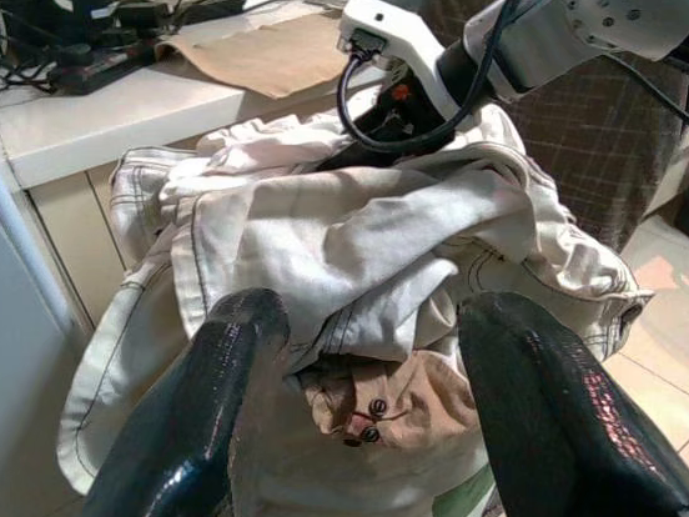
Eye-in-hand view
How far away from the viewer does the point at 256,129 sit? Maybe 44.0 centimetres.
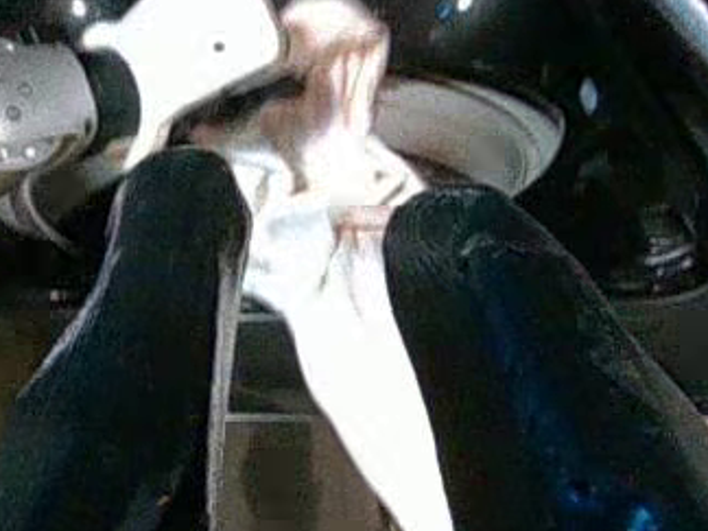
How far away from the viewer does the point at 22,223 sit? Maybe 39.6 centimetres.
